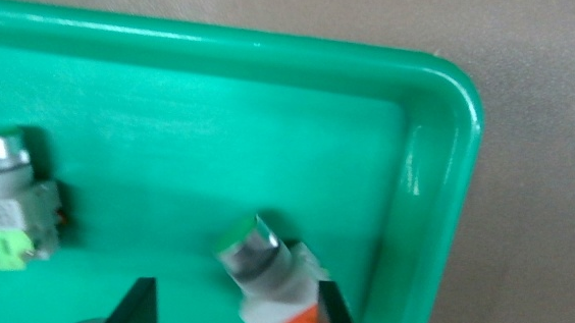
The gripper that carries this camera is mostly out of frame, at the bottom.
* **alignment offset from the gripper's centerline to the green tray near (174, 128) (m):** left by 0.031, up by 0.076
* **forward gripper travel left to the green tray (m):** 0.029
